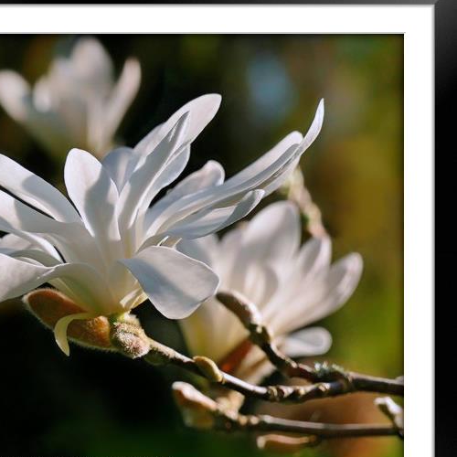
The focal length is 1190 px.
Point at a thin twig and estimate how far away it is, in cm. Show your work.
Location: (253, 389)
Edges: (143, 358), (388, 391)
Size in the image = sqrt((388 - 143)**2 + (391 - 358)**2) = 247 px
True size ~ 5.6 cm
Distance = focal length * true size / size in the image = 1190 * 5.6 / 247 = 27.0 cm
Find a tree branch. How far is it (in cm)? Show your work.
Location: (240, 422)
Edges: (178, 406), (399, 435)
Size in the image = sqrt((399 - 178)**2 + (435 - 406)**2) = 223 px
True size ~ 5.6 cm
Distance = focal length * true size / size in the image = 1190 * 5.6 / 223 = 29.9 cm
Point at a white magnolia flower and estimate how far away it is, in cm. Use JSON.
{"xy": [92, 226], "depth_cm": 24.5}
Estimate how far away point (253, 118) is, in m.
0.36
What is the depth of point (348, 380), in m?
0.28
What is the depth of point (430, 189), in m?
0.31
